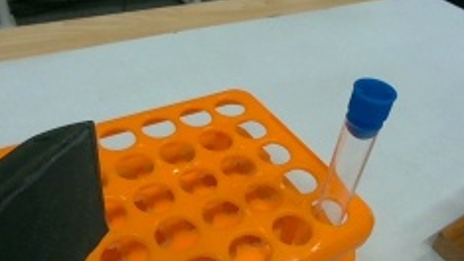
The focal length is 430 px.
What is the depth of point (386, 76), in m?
0.413
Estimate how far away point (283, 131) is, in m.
0.243
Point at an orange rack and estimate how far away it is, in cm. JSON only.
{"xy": [220, 250], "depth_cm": 17.6}
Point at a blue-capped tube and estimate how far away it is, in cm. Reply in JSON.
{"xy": [374, 93], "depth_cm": 15.8}
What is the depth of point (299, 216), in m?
0.197
